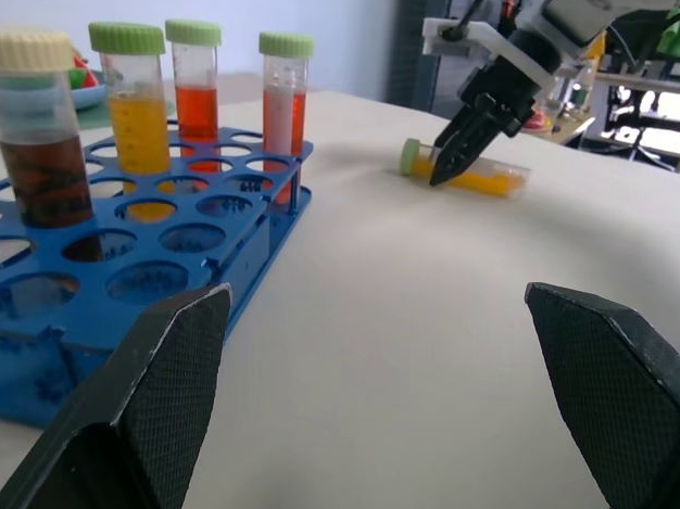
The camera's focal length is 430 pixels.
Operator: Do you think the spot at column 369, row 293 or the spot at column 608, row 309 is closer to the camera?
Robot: the spot at column 608, row 309
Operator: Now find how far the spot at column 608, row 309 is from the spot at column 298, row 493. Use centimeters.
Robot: ~11.0 centimetres
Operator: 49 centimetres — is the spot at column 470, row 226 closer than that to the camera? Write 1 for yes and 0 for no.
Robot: 1
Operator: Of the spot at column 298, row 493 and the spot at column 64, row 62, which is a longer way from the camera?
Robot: the spot at column 64, row 62
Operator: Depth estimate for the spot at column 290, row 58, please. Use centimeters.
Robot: ~27.3 centimetres
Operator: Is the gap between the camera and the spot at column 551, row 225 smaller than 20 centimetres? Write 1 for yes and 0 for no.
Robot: 0
